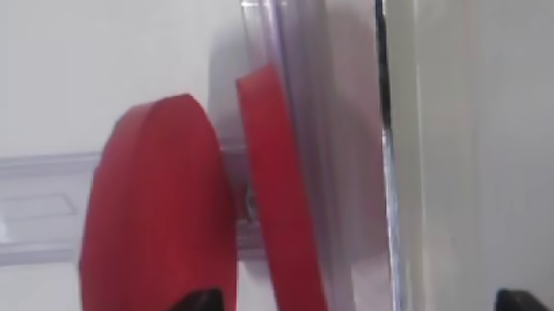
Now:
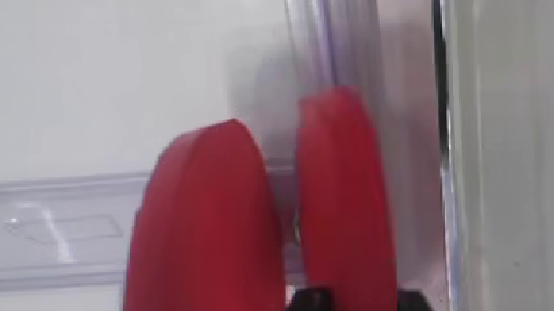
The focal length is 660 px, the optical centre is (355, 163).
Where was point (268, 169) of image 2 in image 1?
[222, 147]
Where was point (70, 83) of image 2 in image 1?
[29, 64]
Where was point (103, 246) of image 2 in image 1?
[60, 226]
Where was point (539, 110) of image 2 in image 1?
[474, 94]
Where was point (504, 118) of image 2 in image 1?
[443, 101]
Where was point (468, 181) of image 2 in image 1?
[410, 161]
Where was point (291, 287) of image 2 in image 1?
[241, 263]
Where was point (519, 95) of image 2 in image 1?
[456, 80]
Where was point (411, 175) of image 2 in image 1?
[357, 155]
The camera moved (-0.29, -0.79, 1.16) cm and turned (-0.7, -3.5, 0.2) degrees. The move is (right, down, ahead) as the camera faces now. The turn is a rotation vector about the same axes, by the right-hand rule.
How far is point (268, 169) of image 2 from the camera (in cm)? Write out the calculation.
In image 1: (222, 147)
Lens distortion: small
Without the rotation = (222, 147) rotated by (0.7, 3.5, -0.2) degrees = (263, 140)
Parallax in y = 140 − 169 = -29 px
Pixels from centre = 140 − 163 = -23 px
Depth = (focal length × move down − pixels from centre × move ahead) ÷ parallax = (660 × (-0.79) − (-23) × 1.16) ÷ (-29) = (-521.4 − (-26.68)) ÷ (-29) = -494.72 ÷ (-29) = 17.1 cm
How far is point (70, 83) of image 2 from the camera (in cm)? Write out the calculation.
In image 1: (29, 64)
Lens distortion: small
Without the rotation = (29, 64) rotated by (0.7, 3.5, -0.2) degrees = (77, 60)
Parallax in y = 60 − 83 = -23 px
Pixels from centre = 60 − 163 = -103 px
Depth = (focal length × move down − pixels from centre × move ahead) ÷ parallax = (660 × (-0.79) − (-103) × 1.16) ÷ (-23) = (-521.4 − (-119.48)) ÷ (-23) = -401.92 ÷ (-23) = 17.5 cm
